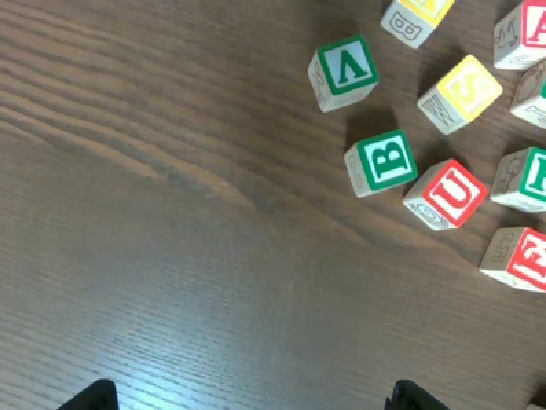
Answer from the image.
Would you mind estimating how wide the red-faced cube at pixel [446, 197] is? Use cm. -> 3.5
